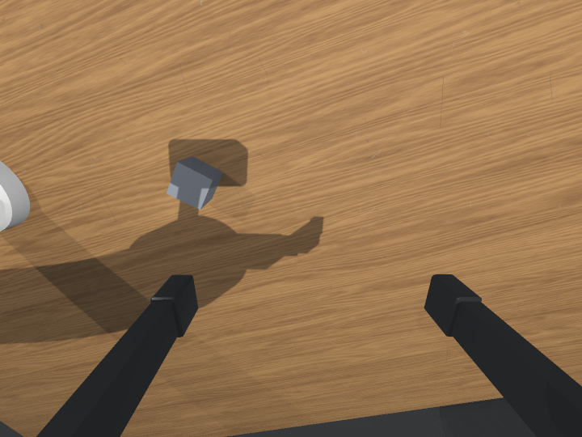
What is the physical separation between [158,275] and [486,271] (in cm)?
40.9

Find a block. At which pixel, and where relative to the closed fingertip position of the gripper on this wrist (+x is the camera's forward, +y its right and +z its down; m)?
[194, 182], offset (0.101, -0.096, -0.065)

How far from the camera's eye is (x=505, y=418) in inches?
59.26

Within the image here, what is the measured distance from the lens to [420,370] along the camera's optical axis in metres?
0.349

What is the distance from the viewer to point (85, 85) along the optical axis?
0.647 ft

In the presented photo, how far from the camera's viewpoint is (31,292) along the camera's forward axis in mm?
296

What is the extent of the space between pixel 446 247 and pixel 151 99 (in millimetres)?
345

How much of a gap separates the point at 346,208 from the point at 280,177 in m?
0.079

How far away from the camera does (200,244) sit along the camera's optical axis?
0.262 m

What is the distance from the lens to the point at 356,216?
0.803ft

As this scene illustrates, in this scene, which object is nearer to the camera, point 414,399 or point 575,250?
point 575,250

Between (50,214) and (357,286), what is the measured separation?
0.371 metres

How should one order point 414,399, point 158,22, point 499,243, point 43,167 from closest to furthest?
point 158,22
point 43,167
point 499,243
point 414,399

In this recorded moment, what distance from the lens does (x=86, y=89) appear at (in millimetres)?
199

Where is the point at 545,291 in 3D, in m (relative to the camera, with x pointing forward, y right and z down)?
(0.283, 0.326, 0.094)

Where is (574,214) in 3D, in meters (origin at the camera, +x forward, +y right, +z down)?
(0.240, 0.308, -0.005)

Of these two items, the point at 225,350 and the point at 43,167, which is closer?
the point at 43,167

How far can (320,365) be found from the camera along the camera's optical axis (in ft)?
1.141
